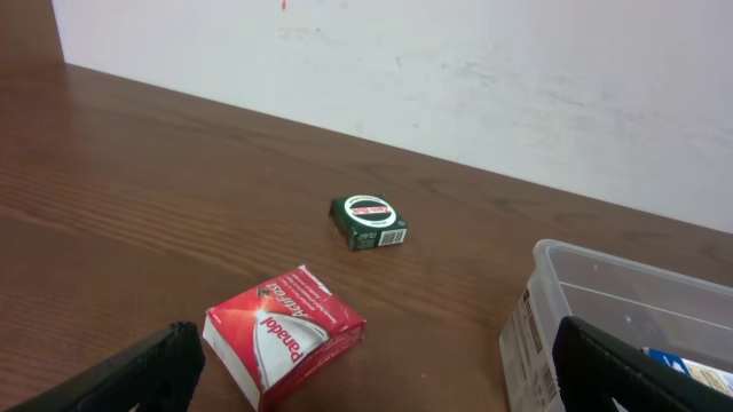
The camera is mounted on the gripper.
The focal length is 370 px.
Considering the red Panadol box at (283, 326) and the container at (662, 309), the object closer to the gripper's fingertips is the red Panadol box.
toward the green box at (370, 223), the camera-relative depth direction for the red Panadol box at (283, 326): farther
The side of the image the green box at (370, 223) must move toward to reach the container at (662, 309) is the right.
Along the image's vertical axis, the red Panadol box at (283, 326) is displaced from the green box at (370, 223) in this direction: down.
